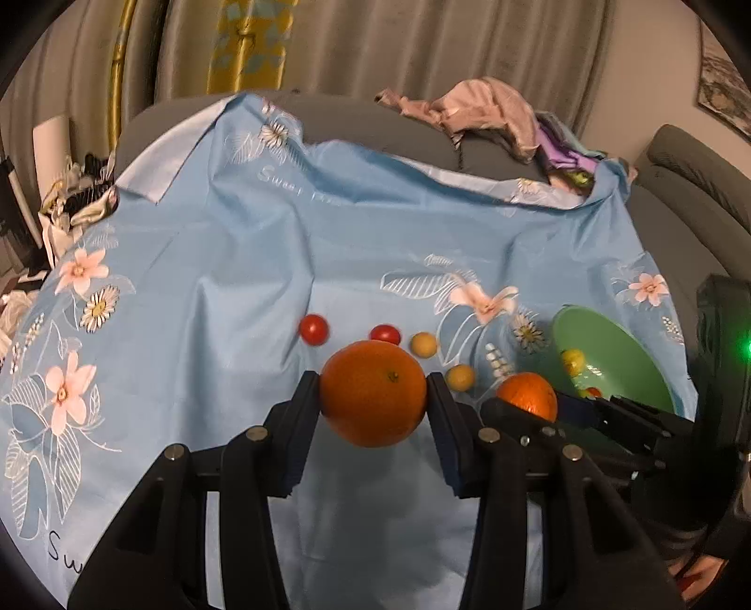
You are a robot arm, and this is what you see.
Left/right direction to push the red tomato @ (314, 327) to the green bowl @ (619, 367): right.
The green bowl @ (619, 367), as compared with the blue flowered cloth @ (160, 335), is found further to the right in the image.
